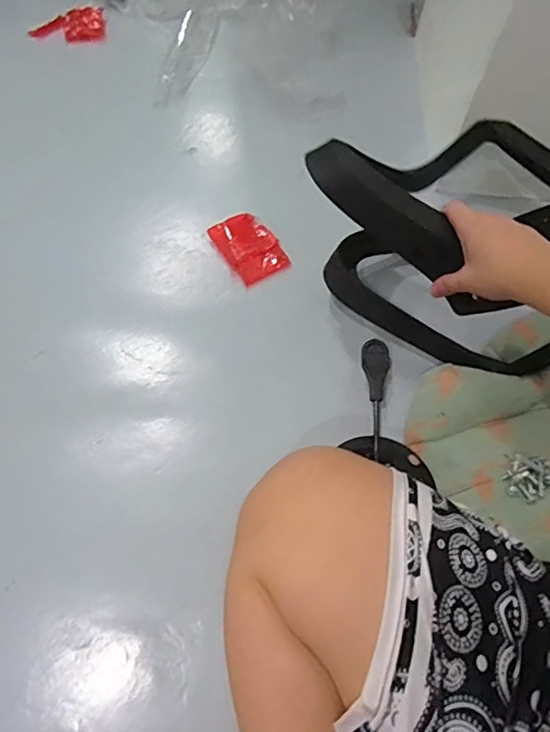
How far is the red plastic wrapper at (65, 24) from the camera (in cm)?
93.0
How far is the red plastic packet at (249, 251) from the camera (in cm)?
70.2
